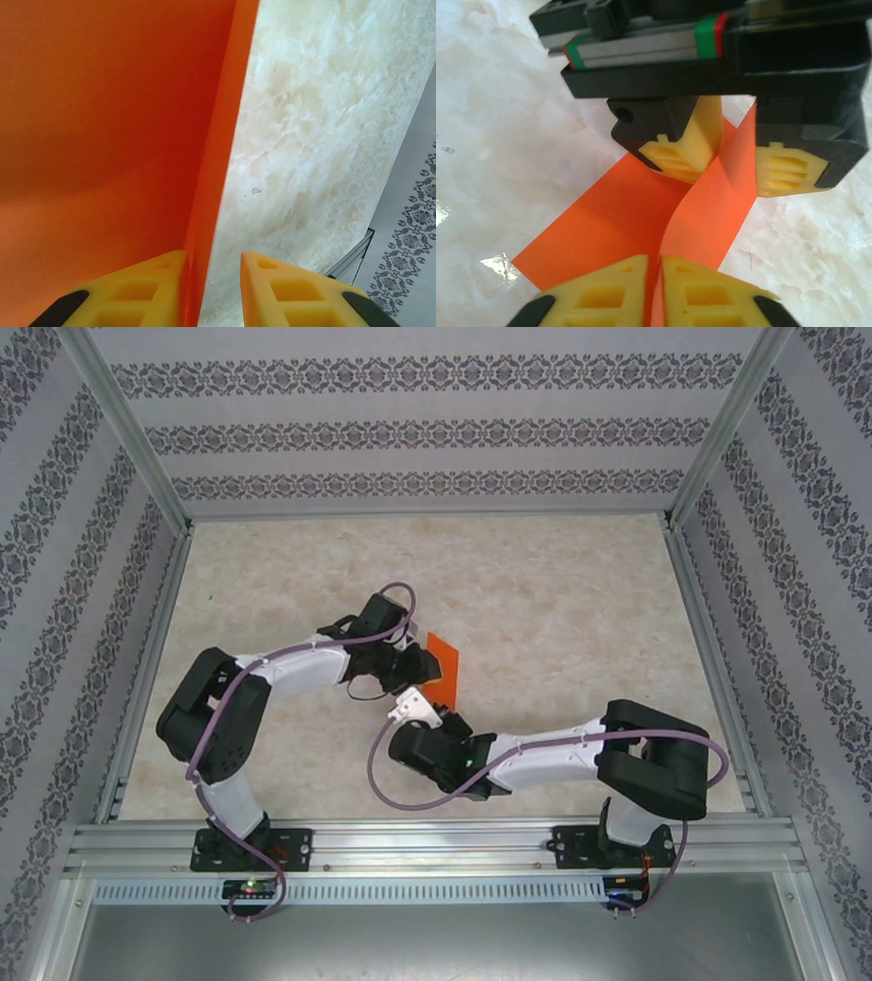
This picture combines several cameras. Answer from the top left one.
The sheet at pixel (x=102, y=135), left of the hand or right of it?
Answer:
left
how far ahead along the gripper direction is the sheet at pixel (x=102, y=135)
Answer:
1.2 inches
